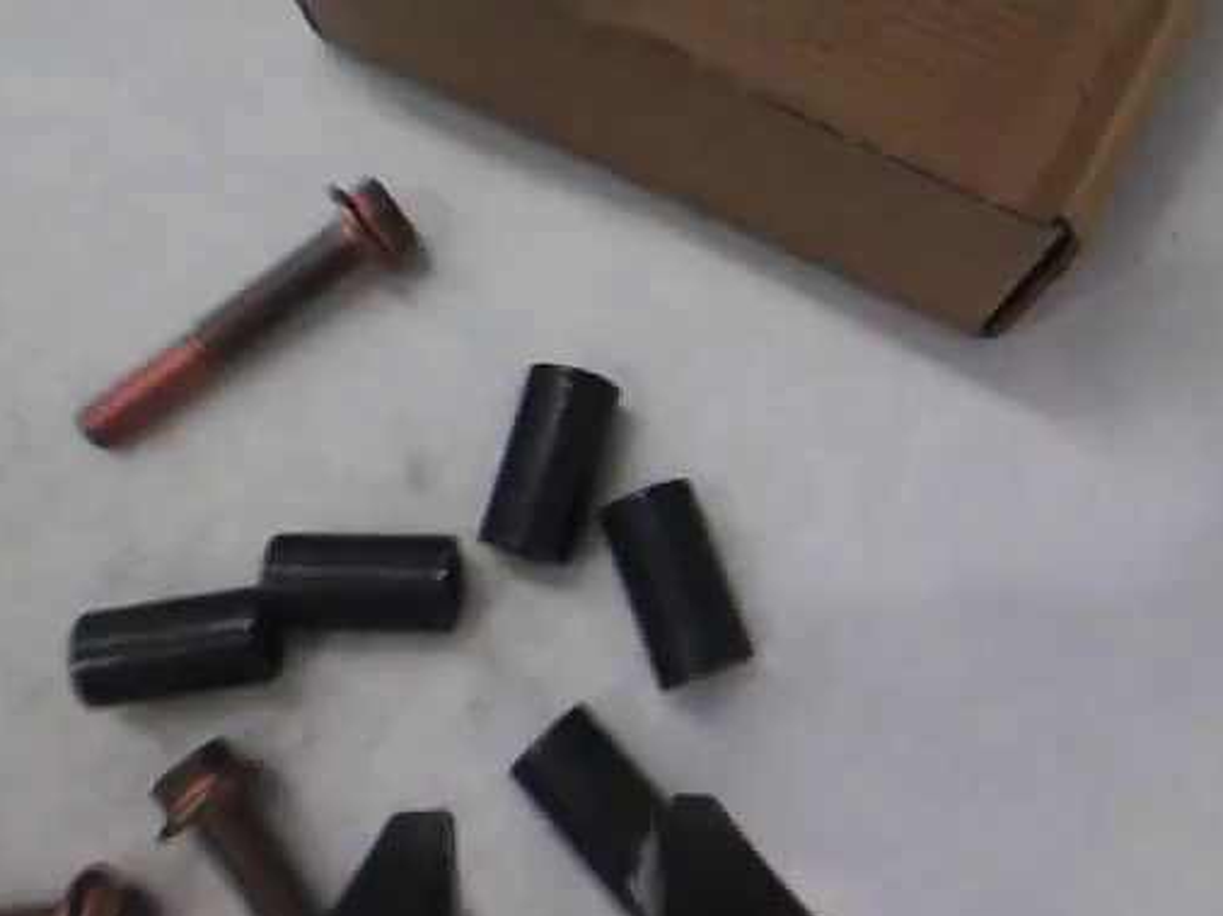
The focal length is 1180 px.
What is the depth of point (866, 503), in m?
0.203
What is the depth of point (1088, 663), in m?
0.196
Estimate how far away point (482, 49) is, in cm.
20.4
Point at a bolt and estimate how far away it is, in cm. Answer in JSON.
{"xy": [245, 312], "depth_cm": 20.8}
